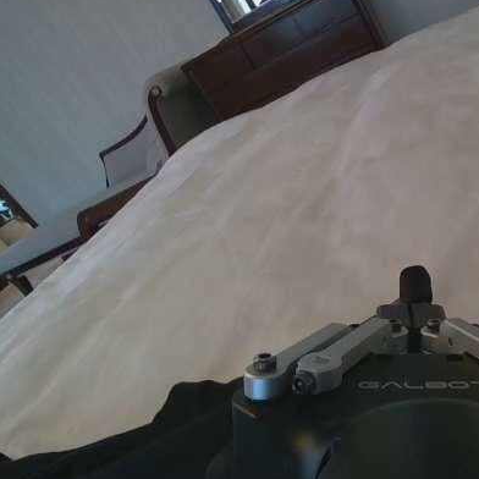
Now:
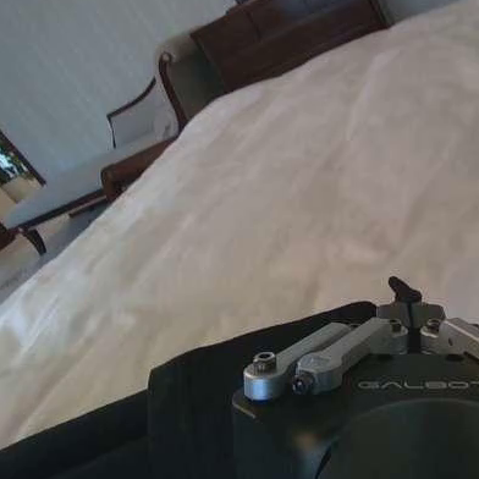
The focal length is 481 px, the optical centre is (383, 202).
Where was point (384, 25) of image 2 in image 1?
[381, 46]
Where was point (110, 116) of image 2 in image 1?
[103, 155]
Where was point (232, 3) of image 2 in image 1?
[225, 33]
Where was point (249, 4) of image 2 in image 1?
[242, 33]
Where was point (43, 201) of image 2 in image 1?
[33, 244]
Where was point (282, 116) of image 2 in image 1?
[265, 148]
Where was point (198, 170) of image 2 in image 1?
[161, 218]
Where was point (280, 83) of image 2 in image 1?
[267, 111]
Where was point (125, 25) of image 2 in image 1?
[116, 61]
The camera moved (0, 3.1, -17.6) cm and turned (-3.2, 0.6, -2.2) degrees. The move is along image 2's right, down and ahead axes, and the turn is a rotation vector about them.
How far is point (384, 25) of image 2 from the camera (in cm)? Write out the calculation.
In image 1: (381, 46)
Lens distortion: small
With the camera's turn undone = (381, 46) rotated by (3.2, -0.6, 2.2) degrees = (383, 16)
Parallax in y = 16 - 25 = -9 px, too small to triangulate
Depth: about 293.6 cm
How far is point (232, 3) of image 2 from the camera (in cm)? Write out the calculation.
In image 1: (225, 33)
Lens distortion: small
With the camera's turn undone = (225, 33) rotated by (3.2, -0.6, 2.2) degrees = (223, -5)
Parallax in x = 223 - 232 = -9 px, too small to triangulate
Depth: about 332.5 cm
